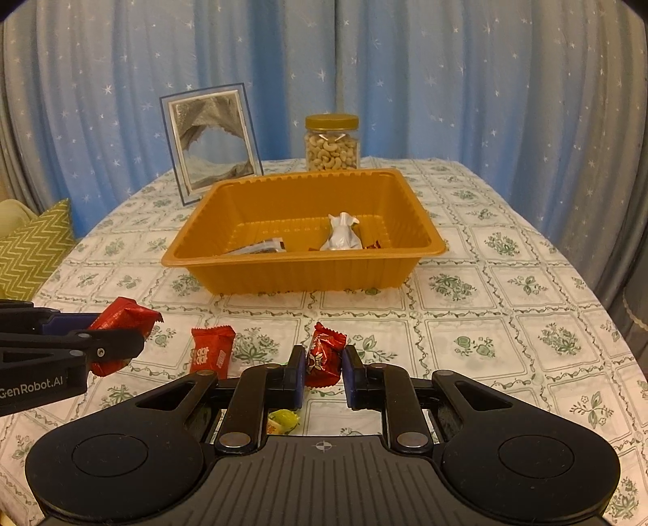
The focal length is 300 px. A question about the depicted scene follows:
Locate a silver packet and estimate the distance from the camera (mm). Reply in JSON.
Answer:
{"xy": [342, 239], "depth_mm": 344}

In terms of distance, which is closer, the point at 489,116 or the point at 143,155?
the point at 489,116

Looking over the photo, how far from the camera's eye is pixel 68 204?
0.78 m

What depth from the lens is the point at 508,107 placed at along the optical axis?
2.163 feet

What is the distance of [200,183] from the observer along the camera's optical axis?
1.672 ft

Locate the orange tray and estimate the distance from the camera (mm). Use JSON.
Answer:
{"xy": [300, 269], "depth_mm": 284}

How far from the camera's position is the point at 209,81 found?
0.67 meters

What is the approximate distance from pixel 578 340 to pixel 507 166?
76.0cm

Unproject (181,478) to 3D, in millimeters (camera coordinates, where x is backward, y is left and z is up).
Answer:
(-42, 26, -36)

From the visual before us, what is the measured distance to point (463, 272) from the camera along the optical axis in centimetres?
32.8

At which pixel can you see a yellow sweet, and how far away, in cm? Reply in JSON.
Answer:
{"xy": [284, 419], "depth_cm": 18.6}

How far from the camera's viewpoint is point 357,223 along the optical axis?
400mm

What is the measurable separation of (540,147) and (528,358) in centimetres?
78.1

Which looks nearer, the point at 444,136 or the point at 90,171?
the point at 444,136

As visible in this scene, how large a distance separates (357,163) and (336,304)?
308 mm

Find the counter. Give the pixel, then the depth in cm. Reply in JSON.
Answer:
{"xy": [506, 336], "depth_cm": 24.5}

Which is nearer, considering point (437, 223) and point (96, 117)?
point (437, 223)

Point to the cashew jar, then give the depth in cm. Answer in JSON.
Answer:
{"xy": [332, 144], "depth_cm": 46.9}

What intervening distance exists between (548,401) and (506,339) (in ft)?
0.25

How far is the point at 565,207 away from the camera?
2.742ft

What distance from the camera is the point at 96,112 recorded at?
0.66 meters

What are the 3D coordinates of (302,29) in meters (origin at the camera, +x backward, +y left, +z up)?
(-0.535, 0.049, 0.596)

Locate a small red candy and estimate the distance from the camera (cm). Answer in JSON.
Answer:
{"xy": [324, 356], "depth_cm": 13.7}
